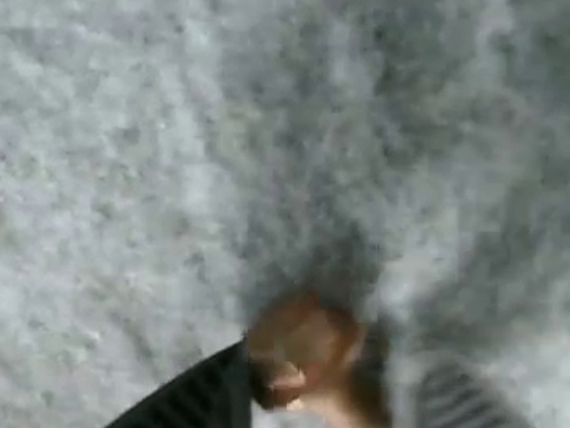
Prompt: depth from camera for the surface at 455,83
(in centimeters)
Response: 10

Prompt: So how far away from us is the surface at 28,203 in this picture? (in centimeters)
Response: 11

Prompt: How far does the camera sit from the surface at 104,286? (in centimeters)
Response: 12

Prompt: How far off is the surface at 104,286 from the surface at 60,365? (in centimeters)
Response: 2

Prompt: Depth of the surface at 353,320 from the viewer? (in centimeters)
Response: 11

